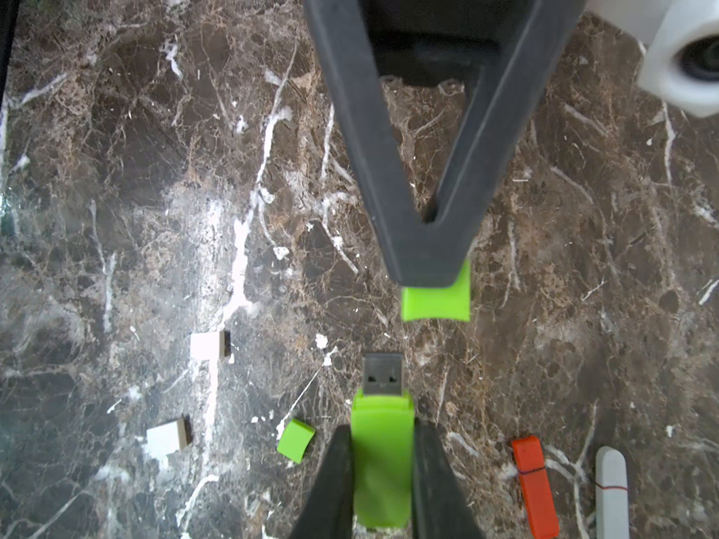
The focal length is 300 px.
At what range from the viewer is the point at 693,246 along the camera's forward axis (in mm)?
215

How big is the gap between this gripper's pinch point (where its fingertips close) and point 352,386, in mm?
109

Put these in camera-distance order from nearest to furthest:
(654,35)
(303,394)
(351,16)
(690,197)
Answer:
(351,16), (654,35), (303,394), (690,197)

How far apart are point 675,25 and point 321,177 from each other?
0.185 meters

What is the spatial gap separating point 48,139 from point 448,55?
27.8 centimetres

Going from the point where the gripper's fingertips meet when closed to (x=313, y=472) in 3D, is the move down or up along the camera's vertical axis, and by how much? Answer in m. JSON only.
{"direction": "down", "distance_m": 0.069}

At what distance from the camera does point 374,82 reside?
65mm

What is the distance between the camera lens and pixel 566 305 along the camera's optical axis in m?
0.209

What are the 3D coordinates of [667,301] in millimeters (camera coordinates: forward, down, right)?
(209, 23, 234)

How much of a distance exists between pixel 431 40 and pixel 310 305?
161 mm

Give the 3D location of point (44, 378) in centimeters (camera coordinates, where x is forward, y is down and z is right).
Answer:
(20.3, 6.3, -19.3)

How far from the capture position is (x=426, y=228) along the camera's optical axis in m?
0.073

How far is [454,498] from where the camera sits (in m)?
0.063

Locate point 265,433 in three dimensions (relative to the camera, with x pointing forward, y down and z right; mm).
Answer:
(198, 97, -59)

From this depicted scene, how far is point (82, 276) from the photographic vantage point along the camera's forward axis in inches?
8.36

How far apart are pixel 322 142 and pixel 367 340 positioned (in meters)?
0.137

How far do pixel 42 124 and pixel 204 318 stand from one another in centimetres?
17.0

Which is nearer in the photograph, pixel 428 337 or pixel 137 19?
pixel 428 337

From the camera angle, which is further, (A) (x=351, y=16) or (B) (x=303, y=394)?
(B) (x=303, y=394)

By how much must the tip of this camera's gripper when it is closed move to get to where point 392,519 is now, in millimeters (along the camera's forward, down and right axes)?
(-2, 22, 2)

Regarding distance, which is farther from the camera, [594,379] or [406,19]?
[594,379]

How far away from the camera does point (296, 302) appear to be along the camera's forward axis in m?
0.209

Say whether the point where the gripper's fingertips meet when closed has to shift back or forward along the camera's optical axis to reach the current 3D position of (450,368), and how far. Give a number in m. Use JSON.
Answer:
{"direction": "forward", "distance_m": 0.108}

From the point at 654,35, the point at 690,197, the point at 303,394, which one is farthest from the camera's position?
the point at 690,197

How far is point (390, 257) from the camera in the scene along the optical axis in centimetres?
7.5

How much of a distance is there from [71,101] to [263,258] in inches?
6.75

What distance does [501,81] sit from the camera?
0.208ft
